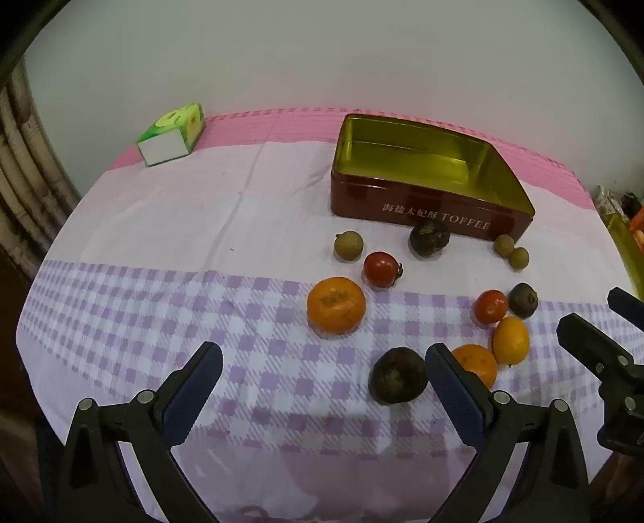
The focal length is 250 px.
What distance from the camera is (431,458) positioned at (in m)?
0.129

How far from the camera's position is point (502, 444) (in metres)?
0.042

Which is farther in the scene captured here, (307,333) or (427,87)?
(427,87)

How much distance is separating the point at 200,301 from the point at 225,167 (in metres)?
0.214

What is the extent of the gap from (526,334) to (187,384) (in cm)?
22.8

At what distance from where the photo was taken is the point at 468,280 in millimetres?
211

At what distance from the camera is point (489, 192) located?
29.2 cm

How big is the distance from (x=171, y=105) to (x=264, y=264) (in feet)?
1.742

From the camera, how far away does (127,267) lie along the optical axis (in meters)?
0.223

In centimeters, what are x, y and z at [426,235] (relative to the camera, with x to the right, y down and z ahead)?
(9.5, -3.4, 21.2)

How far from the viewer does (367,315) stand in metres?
0.195

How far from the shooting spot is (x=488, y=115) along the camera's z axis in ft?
1.194

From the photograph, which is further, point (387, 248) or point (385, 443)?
point (387, 248)

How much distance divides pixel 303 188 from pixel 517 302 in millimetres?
264

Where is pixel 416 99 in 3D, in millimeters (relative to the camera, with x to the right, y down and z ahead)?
(189, -346, 383)

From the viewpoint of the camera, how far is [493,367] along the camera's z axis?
13.6 cm

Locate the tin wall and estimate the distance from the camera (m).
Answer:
(432, 206), 0.219 m

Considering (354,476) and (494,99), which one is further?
(494,99)
